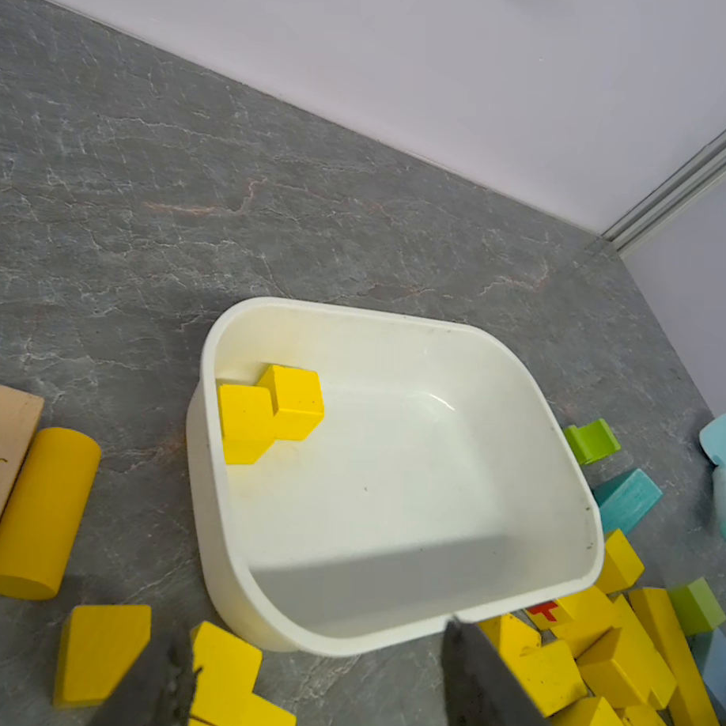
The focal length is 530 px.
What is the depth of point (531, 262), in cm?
63.6
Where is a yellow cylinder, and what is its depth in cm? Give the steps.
Position in the image: (22, 572)
Endpoints: (7, 502), (78, 526)
Size in the image = √((78 − 7)² + (526 − 502)²) = 75 px
True size ≈ 2.9 cm
Depth = focal length × true size ÷ size in the image = 530 × 2.9 ÷ 75 = 20.5 cm
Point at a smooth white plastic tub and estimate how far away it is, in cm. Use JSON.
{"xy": [402, 523], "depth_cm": 33.2}
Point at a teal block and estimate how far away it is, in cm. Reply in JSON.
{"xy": [628, 496], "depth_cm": 42.0}
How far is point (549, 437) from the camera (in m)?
0.352
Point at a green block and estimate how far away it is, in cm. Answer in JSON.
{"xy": [697, 605], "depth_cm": 39.6}
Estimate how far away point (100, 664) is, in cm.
19.6
